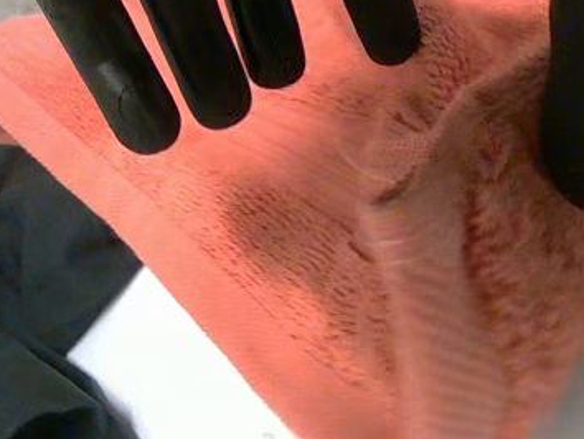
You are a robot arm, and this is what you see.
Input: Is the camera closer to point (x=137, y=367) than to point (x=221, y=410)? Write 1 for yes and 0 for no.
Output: 0
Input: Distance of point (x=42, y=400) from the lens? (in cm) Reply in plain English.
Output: From the viewpoint of this photo, point (x=42, y=400) is 19.1 centimeters away.
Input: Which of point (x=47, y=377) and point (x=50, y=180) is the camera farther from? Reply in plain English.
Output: Out of point (x=47, y=377) and point (x=50, y=180), the one further from the camera is point (x=50, y=180).
